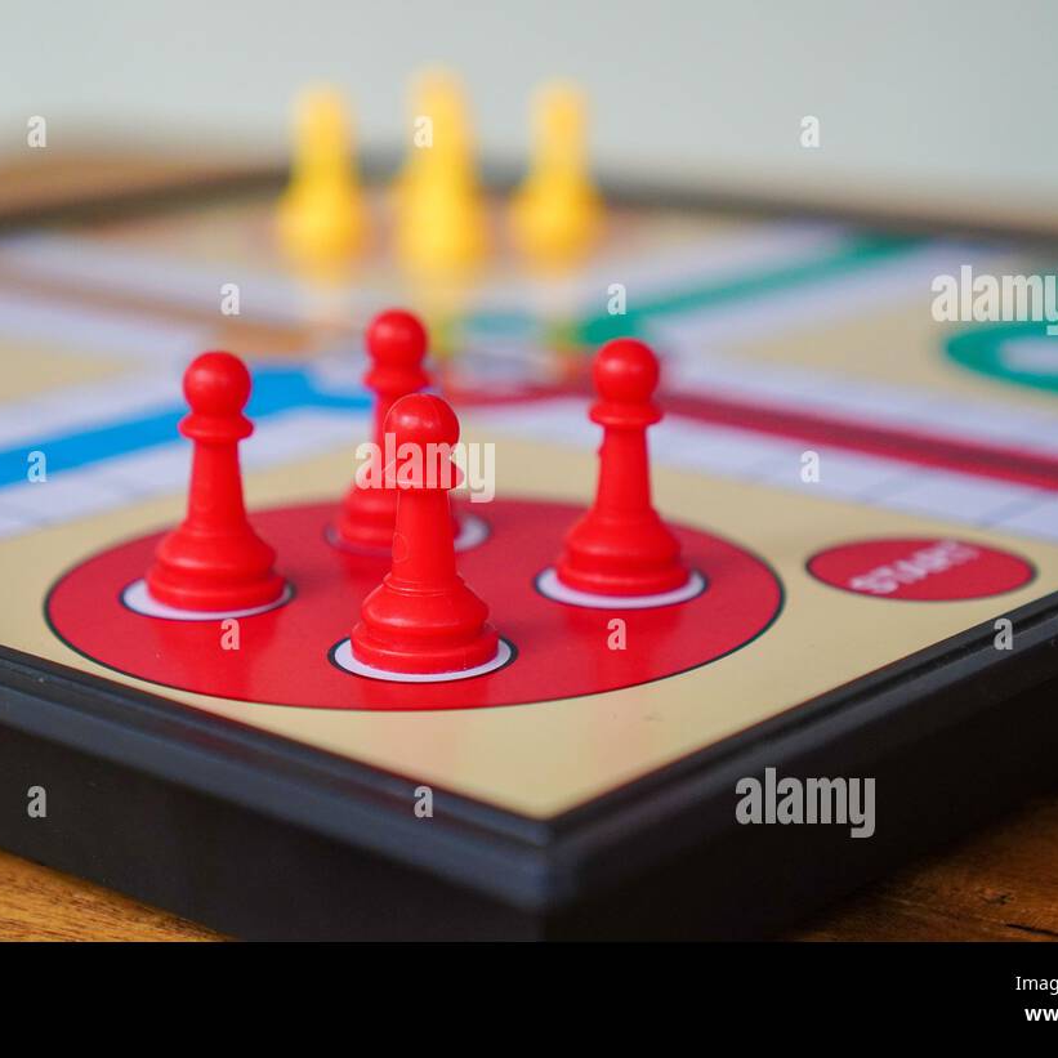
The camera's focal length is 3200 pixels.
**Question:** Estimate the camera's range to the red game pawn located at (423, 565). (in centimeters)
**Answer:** 25.8cm

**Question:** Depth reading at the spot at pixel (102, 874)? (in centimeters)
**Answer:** 25.4cm

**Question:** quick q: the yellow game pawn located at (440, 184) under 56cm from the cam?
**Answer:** Yes

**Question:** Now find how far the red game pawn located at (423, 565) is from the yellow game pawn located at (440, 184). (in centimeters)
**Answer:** 17.6cm

